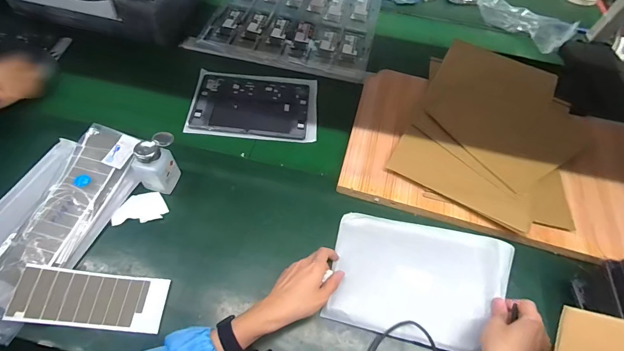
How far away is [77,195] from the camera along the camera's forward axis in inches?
21.76

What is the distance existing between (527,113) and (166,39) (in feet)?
2.914

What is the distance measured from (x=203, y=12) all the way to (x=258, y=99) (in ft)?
1.158

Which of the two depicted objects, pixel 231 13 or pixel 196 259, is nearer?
pixel 196 259

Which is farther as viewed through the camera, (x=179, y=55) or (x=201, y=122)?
(x=179, y=55)

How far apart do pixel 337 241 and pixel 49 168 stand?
561 millimetres

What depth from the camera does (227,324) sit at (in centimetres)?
44.1

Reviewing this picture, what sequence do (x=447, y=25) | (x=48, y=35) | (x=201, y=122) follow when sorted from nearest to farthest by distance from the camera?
(x=201, y=122)
(x=48, y=35)
(x=447, y=25)

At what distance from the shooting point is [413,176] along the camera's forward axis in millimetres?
641

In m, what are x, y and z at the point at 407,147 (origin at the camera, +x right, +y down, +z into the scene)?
(0.193, -0.058, 0.675)

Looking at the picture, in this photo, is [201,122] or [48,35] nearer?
[201,122]

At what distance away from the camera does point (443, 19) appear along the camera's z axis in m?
1.027

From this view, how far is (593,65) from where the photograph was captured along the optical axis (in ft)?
2.963

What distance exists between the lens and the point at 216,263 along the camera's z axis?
0.538 metres

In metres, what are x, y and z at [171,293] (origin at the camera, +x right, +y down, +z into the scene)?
(-0.227, 0.191, 0.511)

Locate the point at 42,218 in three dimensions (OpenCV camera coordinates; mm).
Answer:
(-453, 72, 519)

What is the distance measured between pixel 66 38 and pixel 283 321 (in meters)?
0.884

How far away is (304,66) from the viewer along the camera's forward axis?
32.42 inches

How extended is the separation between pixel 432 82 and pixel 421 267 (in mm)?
447

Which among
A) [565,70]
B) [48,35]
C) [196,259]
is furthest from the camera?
[565,70]

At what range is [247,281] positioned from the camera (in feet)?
1.746

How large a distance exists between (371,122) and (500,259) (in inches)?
13.69

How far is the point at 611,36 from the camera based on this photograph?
99.9 centimetres
